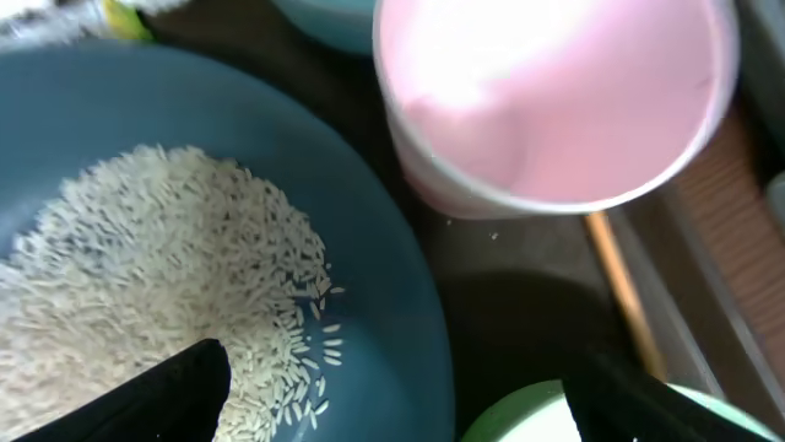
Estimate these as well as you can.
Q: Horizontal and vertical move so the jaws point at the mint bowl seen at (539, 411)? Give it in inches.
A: 1.6 inches right and 0.9 inches down
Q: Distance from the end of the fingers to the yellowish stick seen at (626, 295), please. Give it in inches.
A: roughly 4.5 inches
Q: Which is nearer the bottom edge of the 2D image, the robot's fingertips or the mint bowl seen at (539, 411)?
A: the mint bowl seen at (539, 411)
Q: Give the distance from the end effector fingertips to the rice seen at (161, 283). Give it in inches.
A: roughly 3.9 inches
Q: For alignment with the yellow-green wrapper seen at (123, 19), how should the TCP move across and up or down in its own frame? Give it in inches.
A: 4.3 inches left and 3.0 inches up
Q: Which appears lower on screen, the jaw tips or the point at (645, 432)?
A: the point at (645, 432)
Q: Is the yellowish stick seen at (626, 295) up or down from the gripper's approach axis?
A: down
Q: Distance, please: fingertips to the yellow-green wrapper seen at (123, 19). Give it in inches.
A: roughly 6.7 inches
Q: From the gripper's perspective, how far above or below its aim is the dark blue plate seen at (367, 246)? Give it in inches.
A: 0.4 inches up
